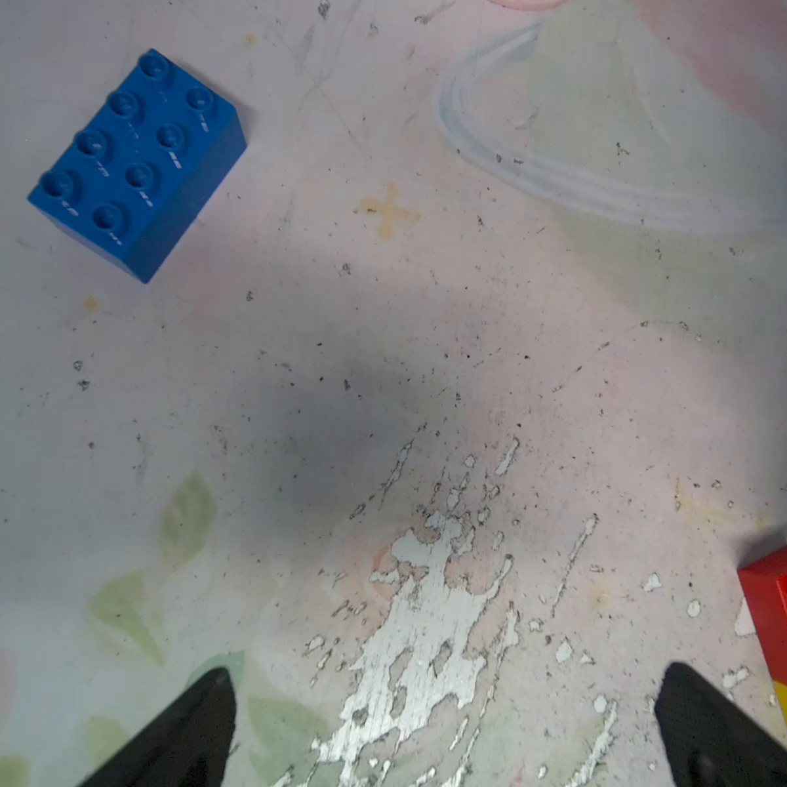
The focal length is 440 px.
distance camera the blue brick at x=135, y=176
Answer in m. 0.146 m
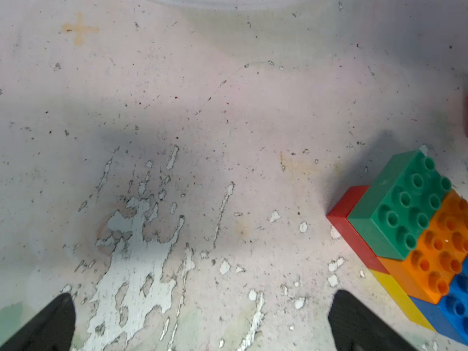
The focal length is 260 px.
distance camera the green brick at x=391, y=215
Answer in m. 0.155 m
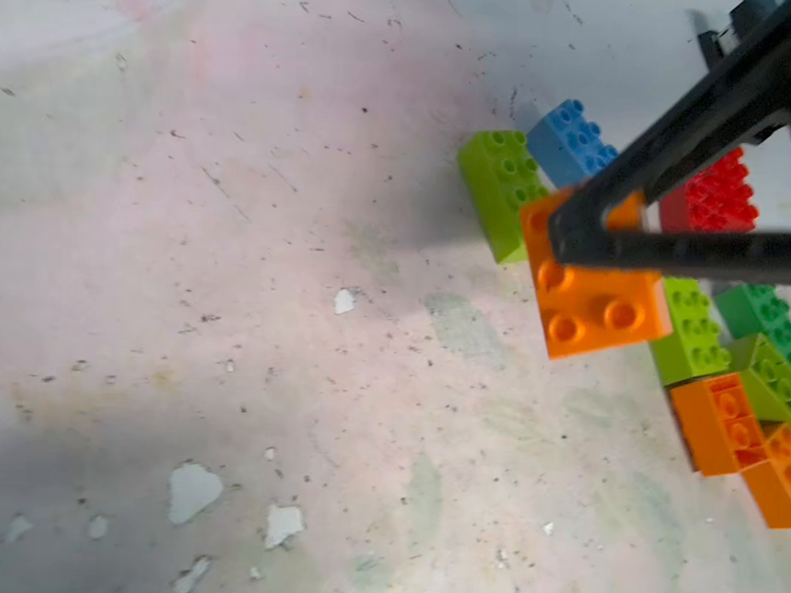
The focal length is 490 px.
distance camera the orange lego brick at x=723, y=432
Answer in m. 0.257 m
